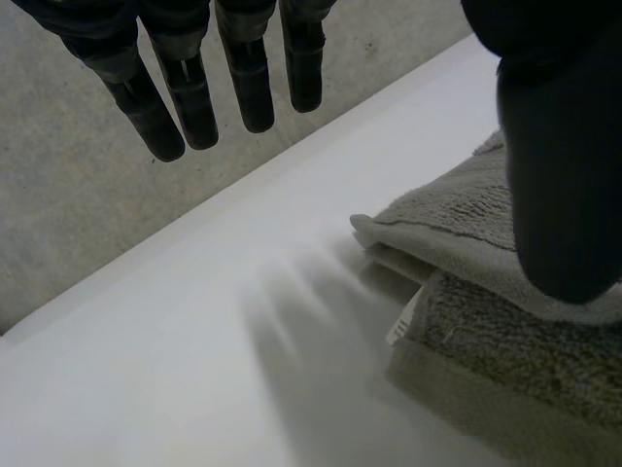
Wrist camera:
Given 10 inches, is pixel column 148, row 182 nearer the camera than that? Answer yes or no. no
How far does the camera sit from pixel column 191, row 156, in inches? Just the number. 24.8
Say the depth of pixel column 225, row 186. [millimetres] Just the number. 658
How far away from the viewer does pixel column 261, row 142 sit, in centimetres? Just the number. 65.8
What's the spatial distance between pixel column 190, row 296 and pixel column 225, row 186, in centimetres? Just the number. 35.7
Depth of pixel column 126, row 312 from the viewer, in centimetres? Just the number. 37.8
